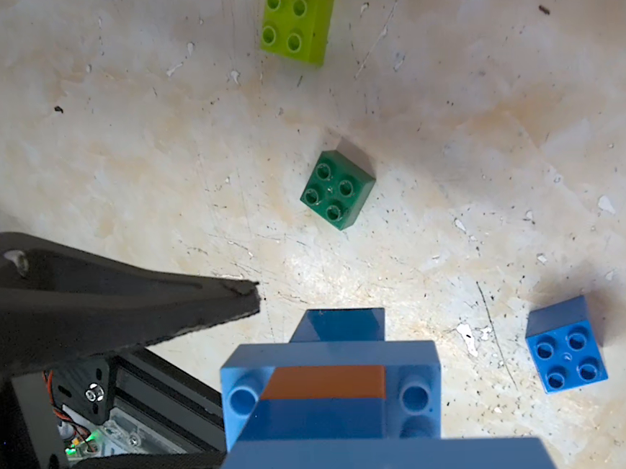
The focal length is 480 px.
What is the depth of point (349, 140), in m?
0.292
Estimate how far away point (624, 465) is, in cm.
29.1
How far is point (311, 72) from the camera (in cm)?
28.8
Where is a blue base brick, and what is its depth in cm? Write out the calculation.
Location: (560, 338)
Edge pixels: (532, 355), (594, 337)
Apparent size = √((594 - 532)² + (355 - 337)²) = 65 px
Physical size ≈ 3.1 cm
Depth = focal length · physical size / apparent size = 480 · 3.1 / 65 = 22.9 cm
